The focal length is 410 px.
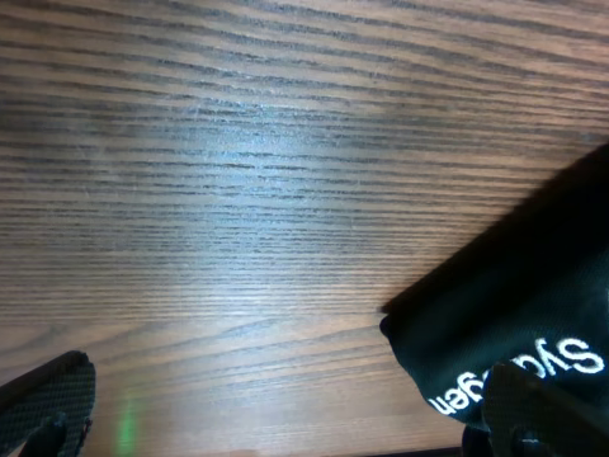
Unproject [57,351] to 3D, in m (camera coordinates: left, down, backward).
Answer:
(0.099, 0.049, -0.160)

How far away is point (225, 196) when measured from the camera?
0.382 feet

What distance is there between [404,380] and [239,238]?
147 millimetres

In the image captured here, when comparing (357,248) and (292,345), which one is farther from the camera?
(292,345)

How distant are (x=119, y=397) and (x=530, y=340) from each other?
0.18 meters

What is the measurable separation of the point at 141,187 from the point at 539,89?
0.351 ft

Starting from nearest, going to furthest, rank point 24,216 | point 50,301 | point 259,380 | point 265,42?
point 265,42, point 24,216, point 50,301, point 259,380

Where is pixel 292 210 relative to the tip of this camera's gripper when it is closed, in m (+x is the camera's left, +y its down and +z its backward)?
(0.000, -0.039, -0.029)

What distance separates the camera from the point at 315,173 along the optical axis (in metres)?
0.12

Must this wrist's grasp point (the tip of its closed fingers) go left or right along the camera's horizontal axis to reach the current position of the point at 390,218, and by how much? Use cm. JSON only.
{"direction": "right", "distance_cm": 3.1}

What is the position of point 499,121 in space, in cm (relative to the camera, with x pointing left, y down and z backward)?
(-5.2, -2.9, -11.2)

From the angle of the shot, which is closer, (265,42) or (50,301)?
(265,42)

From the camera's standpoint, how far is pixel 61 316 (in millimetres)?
145

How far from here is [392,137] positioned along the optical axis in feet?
0.36

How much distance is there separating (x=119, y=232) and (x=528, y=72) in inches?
4.66

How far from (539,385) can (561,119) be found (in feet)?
0.24

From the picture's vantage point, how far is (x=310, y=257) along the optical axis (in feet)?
0.46

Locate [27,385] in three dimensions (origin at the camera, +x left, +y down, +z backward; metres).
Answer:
(0.050, 0.029, -0.073)

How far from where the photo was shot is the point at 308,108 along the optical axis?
0.330ft

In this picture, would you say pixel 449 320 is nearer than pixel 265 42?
No

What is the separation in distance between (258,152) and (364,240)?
0.05 metres

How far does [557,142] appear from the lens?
4.73 inches

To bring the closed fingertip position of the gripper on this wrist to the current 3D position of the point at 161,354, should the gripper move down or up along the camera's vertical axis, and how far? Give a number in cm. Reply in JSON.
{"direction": "down", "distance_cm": 2.0}

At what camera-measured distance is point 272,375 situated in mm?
200

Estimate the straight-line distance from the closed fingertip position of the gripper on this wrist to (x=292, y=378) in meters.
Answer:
0.12

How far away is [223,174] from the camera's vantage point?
4.36 inches

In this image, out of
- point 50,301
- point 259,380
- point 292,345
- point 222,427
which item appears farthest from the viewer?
point 222,427
